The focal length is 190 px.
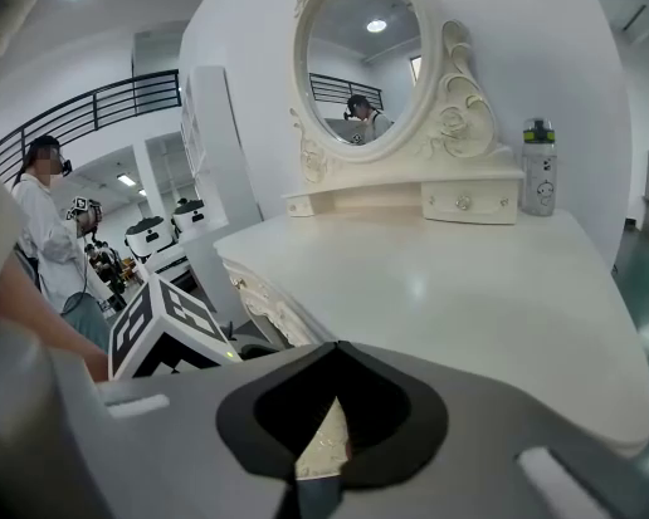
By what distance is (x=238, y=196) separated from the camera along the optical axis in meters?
1.211

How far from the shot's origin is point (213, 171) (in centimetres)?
107.9

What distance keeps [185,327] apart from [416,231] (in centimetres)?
33.2

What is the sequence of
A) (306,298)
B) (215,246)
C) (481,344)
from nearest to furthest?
1. (481,344)
2. (306,298)
3. (215,246)

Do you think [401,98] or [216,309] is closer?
[401,98]

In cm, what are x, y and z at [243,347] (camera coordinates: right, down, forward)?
(-8.9, 9.5, 19.1)

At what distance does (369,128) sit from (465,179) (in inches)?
14.32

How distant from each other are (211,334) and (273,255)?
0.940 feet

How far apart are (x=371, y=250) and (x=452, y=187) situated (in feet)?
0.578

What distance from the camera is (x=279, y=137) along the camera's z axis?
0.780 metres

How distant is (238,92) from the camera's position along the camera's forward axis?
895 millimetres

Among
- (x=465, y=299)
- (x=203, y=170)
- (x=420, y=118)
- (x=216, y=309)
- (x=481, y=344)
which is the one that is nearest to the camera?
(x=481, y=344)

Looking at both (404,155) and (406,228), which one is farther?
(404,155)

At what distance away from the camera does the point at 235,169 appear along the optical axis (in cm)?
115.9

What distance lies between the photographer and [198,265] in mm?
1132

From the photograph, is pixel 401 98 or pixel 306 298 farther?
pixel 401 98

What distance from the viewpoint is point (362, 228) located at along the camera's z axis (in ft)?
1.304

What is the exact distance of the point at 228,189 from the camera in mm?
1161

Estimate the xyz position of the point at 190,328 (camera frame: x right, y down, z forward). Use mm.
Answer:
(-85, 44, 105)

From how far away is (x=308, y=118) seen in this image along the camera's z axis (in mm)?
570

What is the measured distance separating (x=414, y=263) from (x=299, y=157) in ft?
2.133

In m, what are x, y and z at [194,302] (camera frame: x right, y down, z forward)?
(-0.113, 0.037, 0.149)

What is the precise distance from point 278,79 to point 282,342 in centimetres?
121.7
